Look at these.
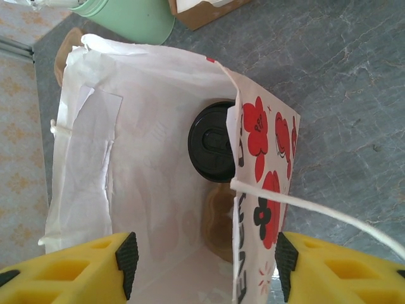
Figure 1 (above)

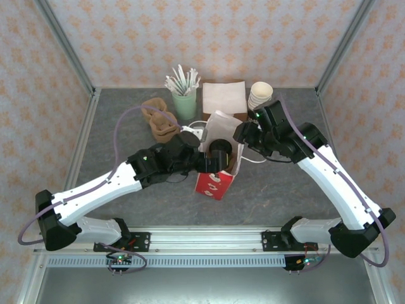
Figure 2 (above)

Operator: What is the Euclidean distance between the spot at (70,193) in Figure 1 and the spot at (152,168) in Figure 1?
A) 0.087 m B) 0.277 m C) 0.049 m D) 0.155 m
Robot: A)
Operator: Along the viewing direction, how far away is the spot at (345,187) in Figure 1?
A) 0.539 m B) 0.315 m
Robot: B)
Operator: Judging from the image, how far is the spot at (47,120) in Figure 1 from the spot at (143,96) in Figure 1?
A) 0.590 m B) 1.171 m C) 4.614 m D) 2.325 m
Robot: A)
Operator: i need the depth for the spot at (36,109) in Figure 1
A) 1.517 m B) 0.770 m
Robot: B)
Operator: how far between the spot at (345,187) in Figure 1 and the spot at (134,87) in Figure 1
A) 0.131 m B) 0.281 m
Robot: B)
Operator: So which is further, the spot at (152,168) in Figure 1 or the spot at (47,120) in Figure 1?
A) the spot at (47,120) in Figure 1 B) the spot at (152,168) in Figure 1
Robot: A)
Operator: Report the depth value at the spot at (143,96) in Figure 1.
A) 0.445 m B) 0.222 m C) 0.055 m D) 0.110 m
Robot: B)
